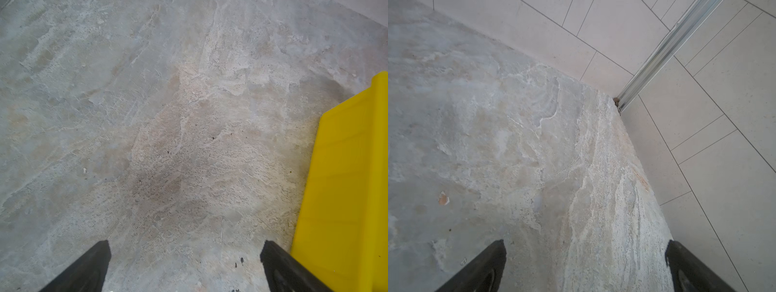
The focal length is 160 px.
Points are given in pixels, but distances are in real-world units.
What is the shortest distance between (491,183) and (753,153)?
15.85 inches

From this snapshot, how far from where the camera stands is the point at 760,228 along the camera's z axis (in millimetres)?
241

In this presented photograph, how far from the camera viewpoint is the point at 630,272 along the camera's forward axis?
203mm

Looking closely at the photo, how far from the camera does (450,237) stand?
0.138 metres

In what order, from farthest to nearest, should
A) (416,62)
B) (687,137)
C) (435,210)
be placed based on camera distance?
(687,137)
(416,62)
(435,210)

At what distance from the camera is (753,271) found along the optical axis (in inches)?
9.24

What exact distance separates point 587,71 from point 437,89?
33.3cm

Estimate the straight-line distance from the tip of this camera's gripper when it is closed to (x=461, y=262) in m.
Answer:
0.114

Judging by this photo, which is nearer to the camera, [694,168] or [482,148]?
[482,148]

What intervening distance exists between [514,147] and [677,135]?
348 millimetres

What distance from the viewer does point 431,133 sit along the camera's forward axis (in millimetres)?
180

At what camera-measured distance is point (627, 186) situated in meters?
0.300

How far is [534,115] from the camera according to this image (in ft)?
0.920

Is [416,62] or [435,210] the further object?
[416,62]

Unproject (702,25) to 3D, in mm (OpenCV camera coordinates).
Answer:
(284, -266, 393)

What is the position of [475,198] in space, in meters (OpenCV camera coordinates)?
(-0.108, 0.049, 0.165)

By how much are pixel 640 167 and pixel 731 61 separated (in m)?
0.265

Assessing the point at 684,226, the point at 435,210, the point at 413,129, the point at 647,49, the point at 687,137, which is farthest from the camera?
the point at 647,49

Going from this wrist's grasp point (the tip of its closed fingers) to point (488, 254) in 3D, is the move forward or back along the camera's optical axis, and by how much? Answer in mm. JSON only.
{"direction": "back", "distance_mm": 19}

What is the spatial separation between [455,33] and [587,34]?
259mm

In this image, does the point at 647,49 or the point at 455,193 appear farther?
the point at 647,49

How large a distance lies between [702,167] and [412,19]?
55.0cm

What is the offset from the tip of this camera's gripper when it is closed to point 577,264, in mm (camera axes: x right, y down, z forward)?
(-6, 68, 84)

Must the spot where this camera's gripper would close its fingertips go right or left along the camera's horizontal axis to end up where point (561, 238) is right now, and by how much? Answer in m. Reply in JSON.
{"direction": "left", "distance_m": 0.025}

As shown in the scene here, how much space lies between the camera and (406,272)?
0.377 feet

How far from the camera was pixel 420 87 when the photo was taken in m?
0.205

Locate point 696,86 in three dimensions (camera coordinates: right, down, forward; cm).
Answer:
(25.7, -12.4, 36.8)
